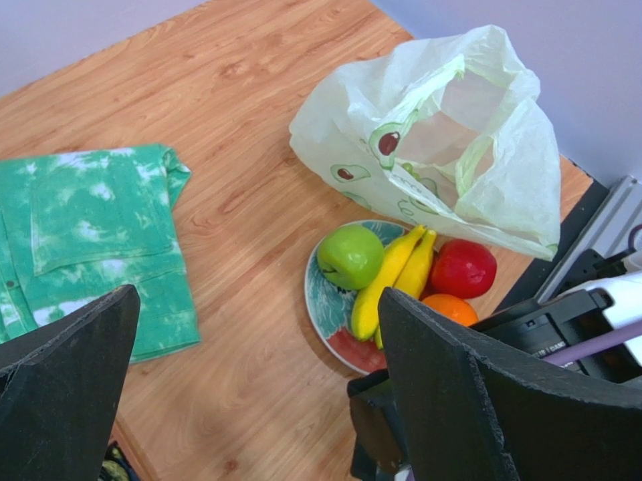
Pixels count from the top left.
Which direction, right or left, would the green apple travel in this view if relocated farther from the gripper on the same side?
Right
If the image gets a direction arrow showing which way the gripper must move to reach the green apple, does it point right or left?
Right
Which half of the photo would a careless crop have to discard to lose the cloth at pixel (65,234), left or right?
Left
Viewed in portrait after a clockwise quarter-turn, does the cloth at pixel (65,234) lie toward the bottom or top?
Top
